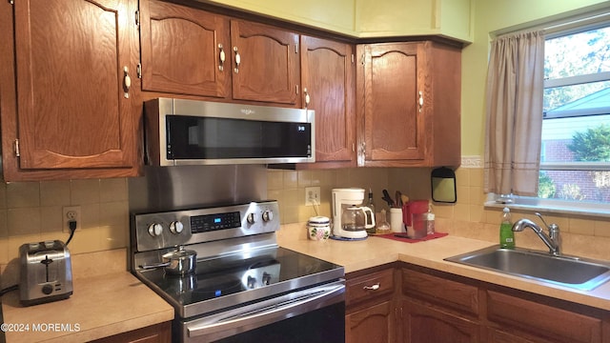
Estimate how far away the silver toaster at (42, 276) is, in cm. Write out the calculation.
Endpoints: (46, 240), (46, 302)
Actual span ≈ 21.4 cm
Span in pixels = 302 - 240 = 62 px
Focal length ≈ 410 px
Depth = focal length * actual span / span in pixels = 410 * 21.4 / 62 = 141.5 cm
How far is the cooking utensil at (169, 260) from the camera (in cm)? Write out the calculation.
Endpoints: (139, 265), (192, 273)
Actual span ≈ 22.2 cm
Span in pixels = sqrt((192 - 139)^2 + (273 - 265)^2) = 54 px
Depth = focal length * actual span / span in pixels = 410 * 22.2 / 54 = 168.6 cm
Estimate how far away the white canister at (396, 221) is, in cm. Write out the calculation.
Endpoints: (395, 207), (398, 233)
Actual span ≈ 16.1 cm
Span in pixels = sqrt((398 - 395)^2 + (233 - 207)^2) = 26 px
Depth = focal length * actual span / span in pixels = 410 * 16.1 / 26 = 253.9 cm
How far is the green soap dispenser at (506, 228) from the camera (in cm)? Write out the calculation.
Endpoints: (507, 207), (507, 248)
Actual span ≈ 21.8 cm
Span in pixels = 248 - 207 = 41 px
Depth = focal length * actual span / span in pixels = 410 * 21.8 / 41 = 218.0 cm
